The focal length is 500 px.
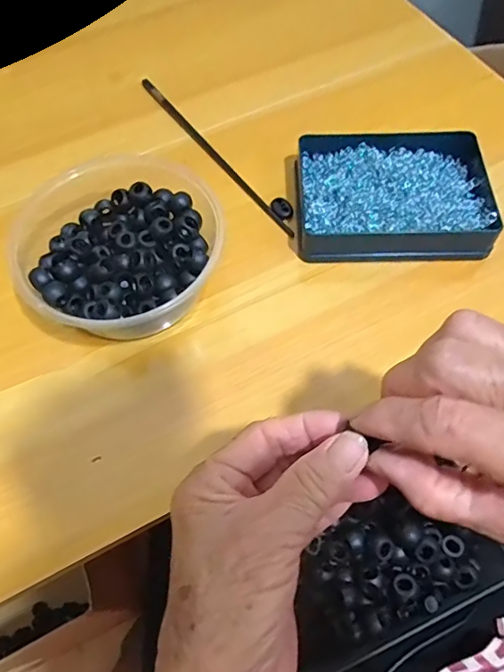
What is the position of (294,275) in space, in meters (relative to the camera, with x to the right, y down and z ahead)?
(0.033, -0.047, 0.389)

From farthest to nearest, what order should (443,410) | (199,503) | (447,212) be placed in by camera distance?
(447,212) → (199,503) → (443,410)

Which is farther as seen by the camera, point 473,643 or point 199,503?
point 473,643

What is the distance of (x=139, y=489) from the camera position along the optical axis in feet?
1.026

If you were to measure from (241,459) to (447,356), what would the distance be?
0.332 feet

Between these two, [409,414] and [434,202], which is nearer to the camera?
[409,414]

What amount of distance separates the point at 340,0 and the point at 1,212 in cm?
45.8

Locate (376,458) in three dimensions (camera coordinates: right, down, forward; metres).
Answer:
(0.053, 0.052, 0.214)

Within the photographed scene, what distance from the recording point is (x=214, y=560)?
0.629 ft

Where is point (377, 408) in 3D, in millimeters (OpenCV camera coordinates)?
(51, 30, 204)

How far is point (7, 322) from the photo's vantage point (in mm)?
375

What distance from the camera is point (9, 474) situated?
317mm

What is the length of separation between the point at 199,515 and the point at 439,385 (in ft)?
0.362

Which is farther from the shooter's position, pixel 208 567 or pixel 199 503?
pixel 199 503

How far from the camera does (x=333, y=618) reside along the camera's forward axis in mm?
315

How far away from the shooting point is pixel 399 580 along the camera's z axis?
1.052 feet

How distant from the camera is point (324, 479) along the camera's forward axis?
0.209m

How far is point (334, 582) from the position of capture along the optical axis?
0.331 m

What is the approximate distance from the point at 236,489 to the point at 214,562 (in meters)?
0.038

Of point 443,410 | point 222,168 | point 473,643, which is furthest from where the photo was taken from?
point 222,168

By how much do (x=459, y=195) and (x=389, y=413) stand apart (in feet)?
0.862

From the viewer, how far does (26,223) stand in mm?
355
